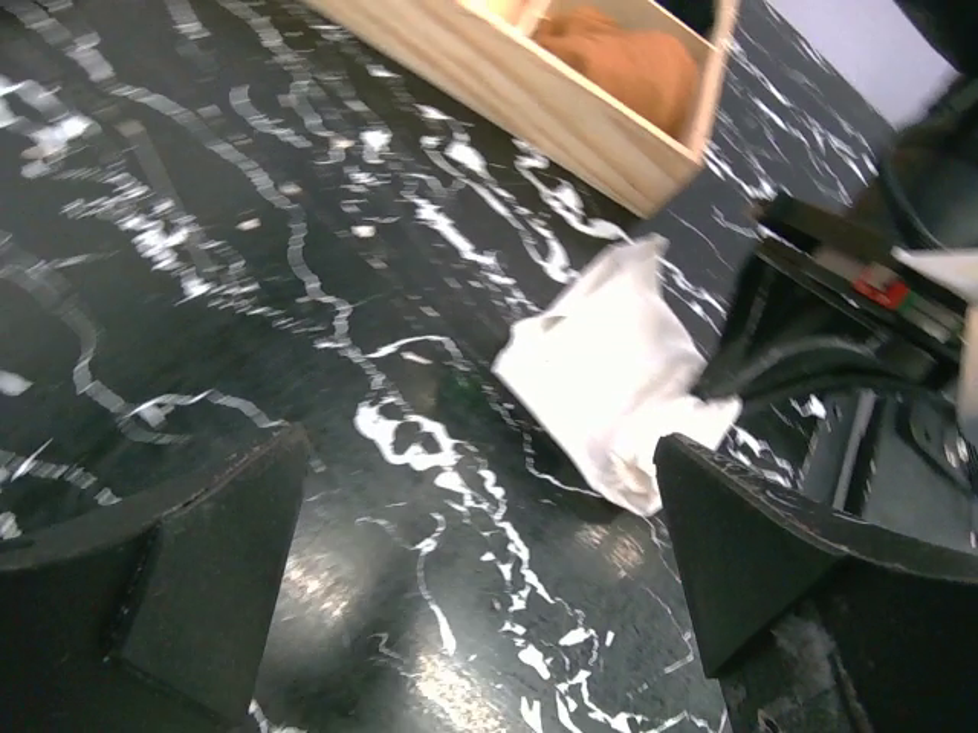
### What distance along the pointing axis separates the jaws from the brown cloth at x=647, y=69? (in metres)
0.256 m

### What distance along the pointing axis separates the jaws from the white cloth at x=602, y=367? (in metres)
0.108 m

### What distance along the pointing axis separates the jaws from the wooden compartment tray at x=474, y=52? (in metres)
0.238 m

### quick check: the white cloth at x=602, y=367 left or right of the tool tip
Right

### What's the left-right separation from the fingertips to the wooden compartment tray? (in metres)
Left by 0.008 m

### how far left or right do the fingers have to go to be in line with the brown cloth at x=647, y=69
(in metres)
Right by 0.086 m

